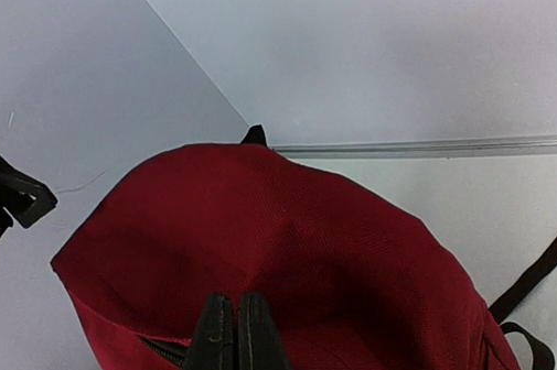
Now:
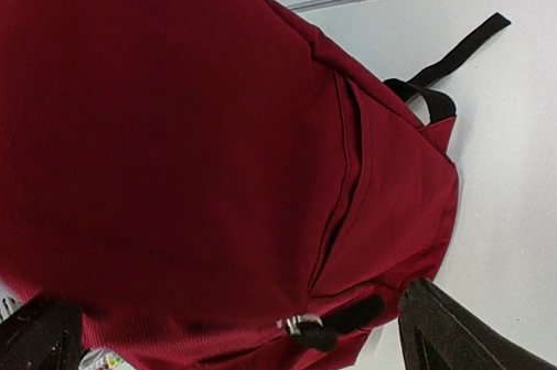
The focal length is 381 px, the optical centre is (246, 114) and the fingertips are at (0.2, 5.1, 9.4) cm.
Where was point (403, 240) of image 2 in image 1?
out of view
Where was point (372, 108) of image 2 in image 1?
[495, 368]
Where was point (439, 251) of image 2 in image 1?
out of view
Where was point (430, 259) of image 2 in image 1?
out of view
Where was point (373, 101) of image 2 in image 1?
[500, 362]
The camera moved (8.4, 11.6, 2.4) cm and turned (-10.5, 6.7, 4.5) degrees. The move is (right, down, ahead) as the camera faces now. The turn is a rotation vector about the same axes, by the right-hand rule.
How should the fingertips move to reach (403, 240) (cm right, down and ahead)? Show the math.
Match in image 1: out of view, so can't triangulate
Depth ≈ 22.3 cm
Right of the camera ≈ 10.1 cm
Down from the camera ≈ 8.2 cm
From the fingertips = (right, down, depth) - fingertips = (10.1, 8.2, 22.3) - (0.2, 5.1, 9.4) = (9.9, 3.1, 12.9) cm
Between the fingers? no
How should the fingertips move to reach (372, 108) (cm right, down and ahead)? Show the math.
Match in image 1: (495, 368)
Lens distortion: too large to triangulate
Depth ≈ 18.5 cm
Right of the camera ≈ 6.3 cm
Down from the camera ≈ -0.3 cm
From the fingertips = (right, down, depth) - fingertips = (6.3, -0.3, 18.5) - (0.2, 5.1, 9.4) = (6.1, -5.4, 9.1) cm
Between the fingers? no
